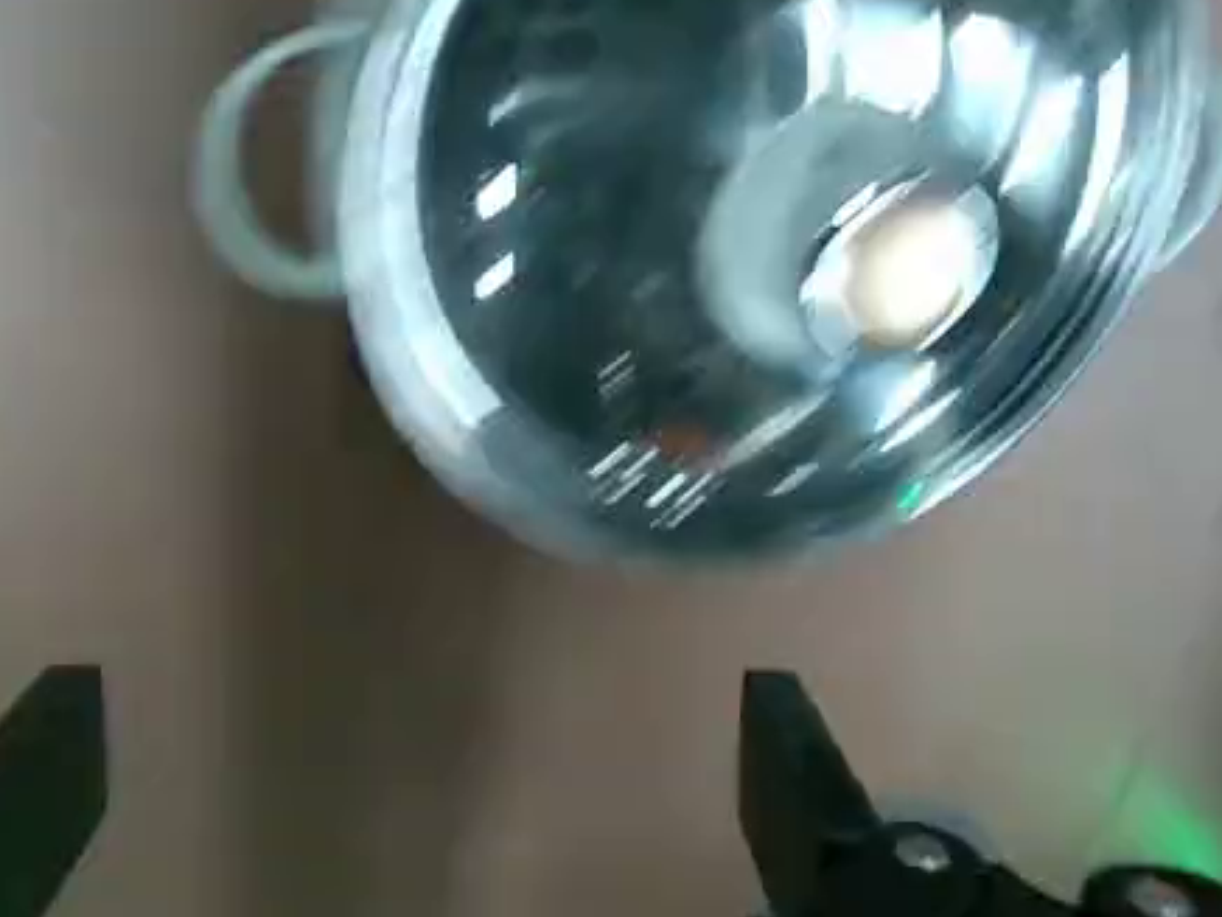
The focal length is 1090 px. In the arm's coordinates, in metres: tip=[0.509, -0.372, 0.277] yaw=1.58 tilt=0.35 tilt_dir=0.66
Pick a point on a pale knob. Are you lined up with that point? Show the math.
Pale knob: at (898, 267)
Spot straight below the gripper: (344, 311)
Offset right in the image ≈ 0.131 m
Offset up in the image ≈ 0.018 m
Image right, in the arm's axes = (cos(yaw), sin(yaw)) = (cos(1.58), sin(1.58)) = (-0.009, 1.000)
Image up, in the arm's axes = (-sin(yaw), cos(yaw)) = (-1.000, -0.009)
Move = offset right × image right + offset up × image up = 0.131 × (-0.009, 1.000) + 0.018 × (-1.000, -0.009) = (-0.019, 0.131) m
Target = tip + move = (0.509, -0.372) + (-0.019, 0.131) = (0.490, -0.241) m
Distance to move = √((-0.019)² + 0.131²) = 0.132 m
Lined up (within 0.02 m)? 0.132 ≥ 0.02, so no
